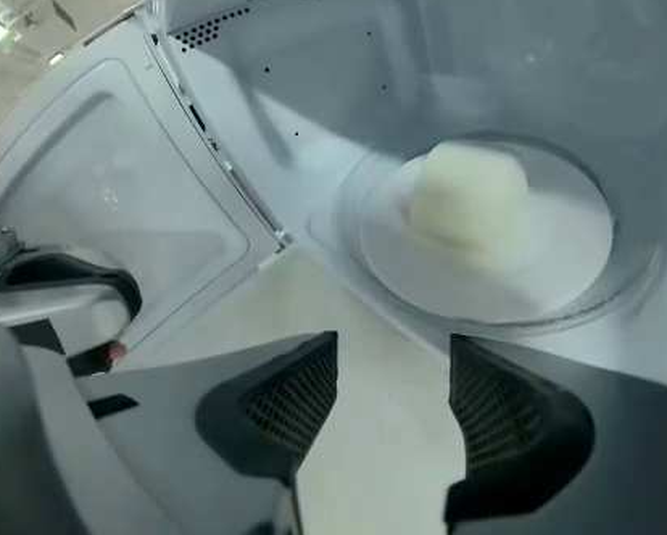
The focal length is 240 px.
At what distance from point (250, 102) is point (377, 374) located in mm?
218

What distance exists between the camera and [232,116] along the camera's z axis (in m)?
0.163

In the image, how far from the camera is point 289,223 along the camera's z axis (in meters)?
0.236

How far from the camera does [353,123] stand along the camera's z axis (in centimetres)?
22.1

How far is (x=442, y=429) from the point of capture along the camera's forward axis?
0.412ft

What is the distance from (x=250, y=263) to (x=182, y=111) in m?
0.150

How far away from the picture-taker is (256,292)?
263 mm

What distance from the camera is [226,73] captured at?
5.55 inches

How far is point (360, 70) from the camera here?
194mm

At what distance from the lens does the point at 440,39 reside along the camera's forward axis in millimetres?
179

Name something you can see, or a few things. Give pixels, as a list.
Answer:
- microwave door (110, 203)
- pale round bun (471, 190)
- white plate (571, 260)

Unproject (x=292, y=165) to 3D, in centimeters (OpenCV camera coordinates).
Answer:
(-4.0, -8.9, 20.9)

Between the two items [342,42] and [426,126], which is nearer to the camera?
[342,42]

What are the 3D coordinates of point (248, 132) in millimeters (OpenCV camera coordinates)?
(-72, -102, 176)

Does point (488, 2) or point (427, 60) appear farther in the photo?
point (427, 60)

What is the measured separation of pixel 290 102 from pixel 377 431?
9.86 inches

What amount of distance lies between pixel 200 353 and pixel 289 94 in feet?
0.850

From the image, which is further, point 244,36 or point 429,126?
point 429,126
